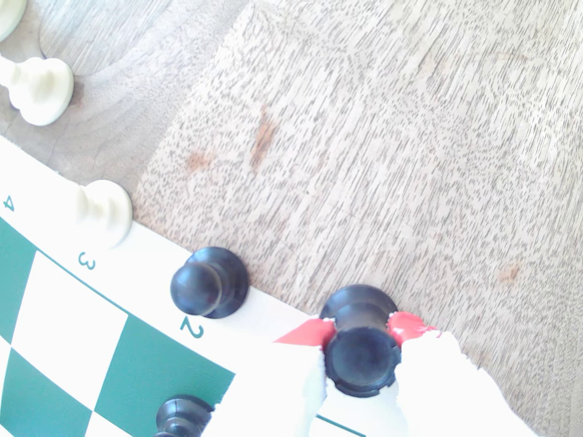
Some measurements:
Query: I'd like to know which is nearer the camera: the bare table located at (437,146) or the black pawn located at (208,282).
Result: black pawn
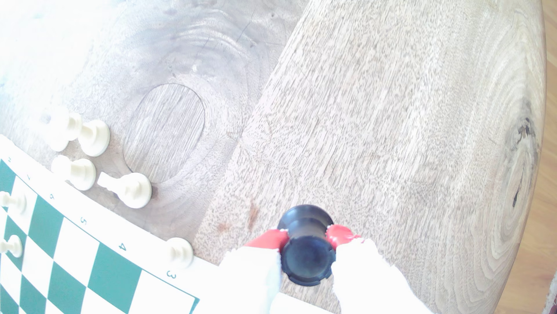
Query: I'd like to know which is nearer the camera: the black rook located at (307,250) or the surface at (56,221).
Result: black rook located at (307,250)
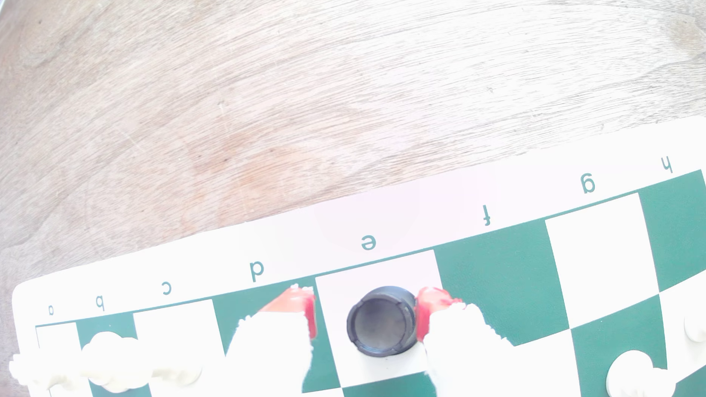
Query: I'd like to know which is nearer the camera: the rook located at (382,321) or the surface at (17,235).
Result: rook located at (382,321)
